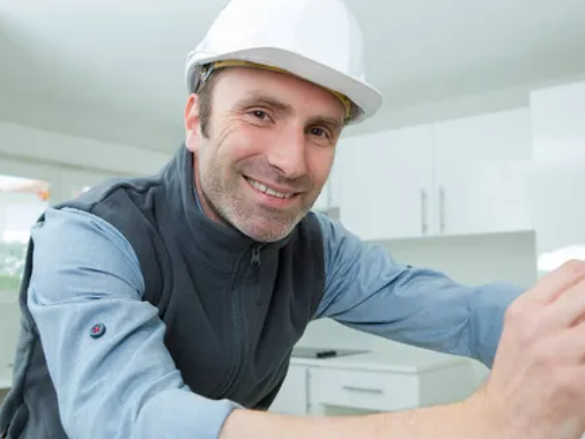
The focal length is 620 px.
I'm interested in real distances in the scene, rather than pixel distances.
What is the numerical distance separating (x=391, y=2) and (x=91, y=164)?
2.69 metres

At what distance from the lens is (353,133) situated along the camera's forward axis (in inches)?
185

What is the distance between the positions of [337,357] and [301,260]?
8.33ft

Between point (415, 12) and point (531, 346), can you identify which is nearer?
point (531, 346)

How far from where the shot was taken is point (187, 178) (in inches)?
45.8

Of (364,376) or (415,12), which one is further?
(364,376)

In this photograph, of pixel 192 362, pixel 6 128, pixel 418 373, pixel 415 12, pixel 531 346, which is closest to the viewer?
pixel 531 346

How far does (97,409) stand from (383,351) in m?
3.54

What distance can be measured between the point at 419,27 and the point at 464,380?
209 cm

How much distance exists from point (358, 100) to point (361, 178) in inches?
115

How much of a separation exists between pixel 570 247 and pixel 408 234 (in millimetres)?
1020

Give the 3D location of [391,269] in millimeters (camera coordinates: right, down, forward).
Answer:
(207, 105, 1293)

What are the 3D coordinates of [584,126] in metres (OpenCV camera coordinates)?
(1.39, -0.44, 2.93)

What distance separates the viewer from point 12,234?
403cm

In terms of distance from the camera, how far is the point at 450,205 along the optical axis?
3553mm

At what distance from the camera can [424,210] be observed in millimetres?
3661

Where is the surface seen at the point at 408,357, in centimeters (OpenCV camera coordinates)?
(70, 83, 370)

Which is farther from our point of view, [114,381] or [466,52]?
[466,52]

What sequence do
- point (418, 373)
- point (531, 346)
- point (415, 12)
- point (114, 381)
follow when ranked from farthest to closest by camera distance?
1. point (418, 373)
2. point (415, 12)
3. point (114, 381)
4. point (531, 346)

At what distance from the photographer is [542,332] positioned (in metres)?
0.54

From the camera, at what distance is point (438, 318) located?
3.74 feet

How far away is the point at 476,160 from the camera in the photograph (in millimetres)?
3460

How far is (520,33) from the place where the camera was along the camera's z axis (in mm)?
2884
